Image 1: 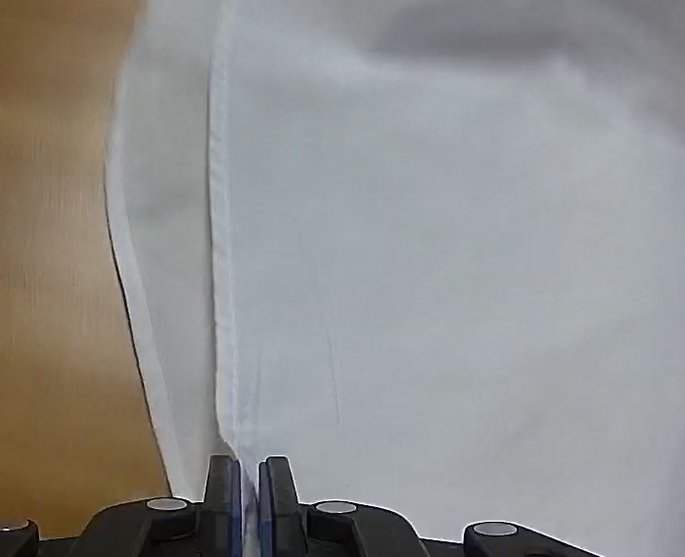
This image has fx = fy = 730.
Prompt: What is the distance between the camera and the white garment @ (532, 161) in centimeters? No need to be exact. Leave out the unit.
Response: 25

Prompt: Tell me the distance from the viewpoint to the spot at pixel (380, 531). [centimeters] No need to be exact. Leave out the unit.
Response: 10

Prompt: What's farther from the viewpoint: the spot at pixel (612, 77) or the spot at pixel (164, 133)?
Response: spot at pixel (612, 77)

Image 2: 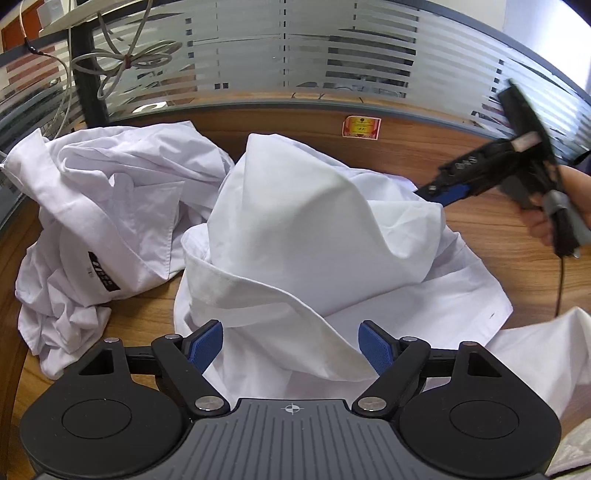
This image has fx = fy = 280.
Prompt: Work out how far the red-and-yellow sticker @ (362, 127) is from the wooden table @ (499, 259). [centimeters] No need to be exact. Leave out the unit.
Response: 32

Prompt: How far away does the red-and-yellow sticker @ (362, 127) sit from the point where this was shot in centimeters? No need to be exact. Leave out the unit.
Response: 41

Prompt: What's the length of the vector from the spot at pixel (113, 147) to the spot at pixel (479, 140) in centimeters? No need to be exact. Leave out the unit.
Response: 60

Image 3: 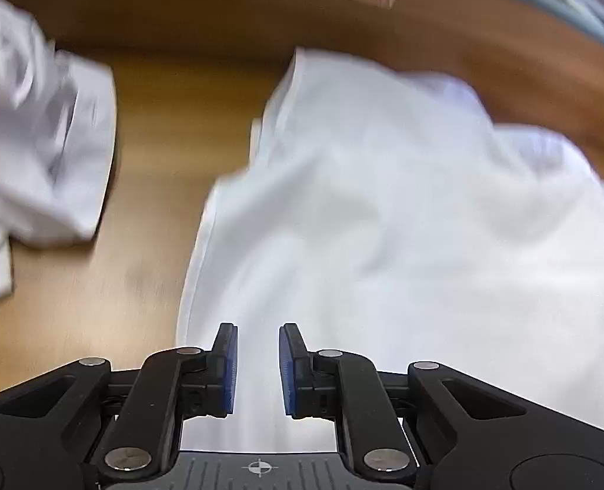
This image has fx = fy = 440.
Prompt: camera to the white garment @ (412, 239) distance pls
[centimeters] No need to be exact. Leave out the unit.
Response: 26

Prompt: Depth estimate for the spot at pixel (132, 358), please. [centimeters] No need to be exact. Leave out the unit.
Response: 21

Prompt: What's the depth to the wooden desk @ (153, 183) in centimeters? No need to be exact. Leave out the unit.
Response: 25

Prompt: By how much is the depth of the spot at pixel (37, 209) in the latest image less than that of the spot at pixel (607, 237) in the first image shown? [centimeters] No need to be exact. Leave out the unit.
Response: 6

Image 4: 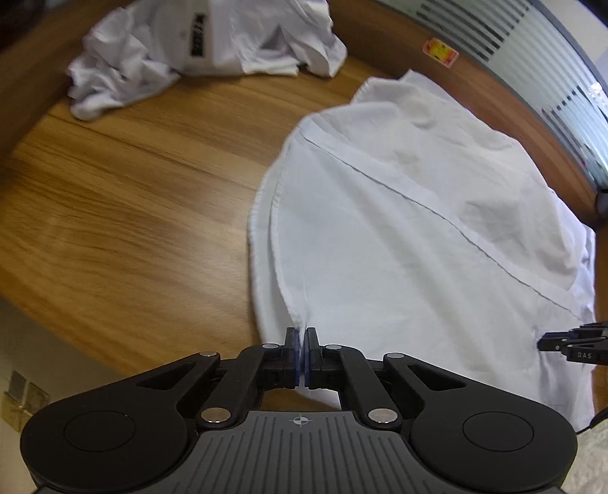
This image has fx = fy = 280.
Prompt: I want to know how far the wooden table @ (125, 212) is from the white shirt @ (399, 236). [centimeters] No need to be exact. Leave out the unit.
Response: 25

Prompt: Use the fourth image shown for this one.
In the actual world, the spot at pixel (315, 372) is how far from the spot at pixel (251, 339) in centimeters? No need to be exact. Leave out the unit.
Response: 11

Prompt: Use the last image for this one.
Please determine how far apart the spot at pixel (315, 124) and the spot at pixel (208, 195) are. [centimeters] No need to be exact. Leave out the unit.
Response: 14

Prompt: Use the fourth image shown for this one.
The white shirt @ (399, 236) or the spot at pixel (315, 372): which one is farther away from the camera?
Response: white shirt @ (399, 236)

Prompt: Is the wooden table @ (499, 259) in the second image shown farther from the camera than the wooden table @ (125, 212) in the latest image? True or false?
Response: True.

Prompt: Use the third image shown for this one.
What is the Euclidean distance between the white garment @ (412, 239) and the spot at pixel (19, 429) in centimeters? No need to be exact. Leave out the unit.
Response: 23

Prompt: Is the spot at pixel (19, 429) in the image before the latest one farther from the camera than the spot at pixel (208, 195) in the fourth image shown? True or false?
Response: False.

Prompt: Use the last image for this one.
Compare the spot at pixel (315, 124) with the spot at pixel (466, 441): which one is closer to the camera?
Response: spot at pixel (466, 441)

